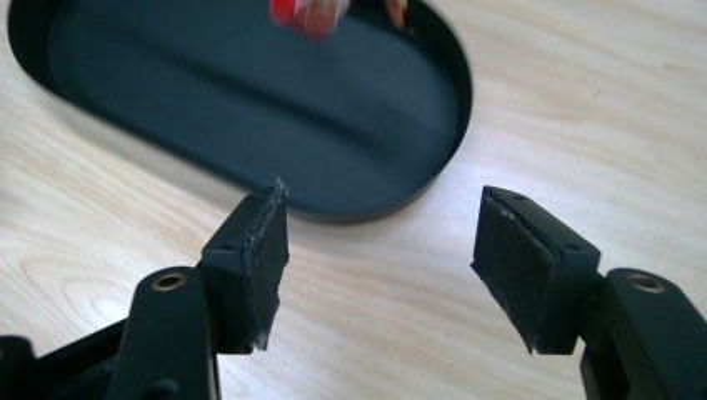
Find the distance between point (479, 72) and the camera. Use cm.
24.0 cm
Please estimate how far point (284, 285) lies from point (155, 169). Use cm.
11.0 cm
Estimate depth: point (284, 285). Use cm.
20.6 cm
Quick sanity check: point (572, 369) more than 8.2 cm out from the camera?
yes
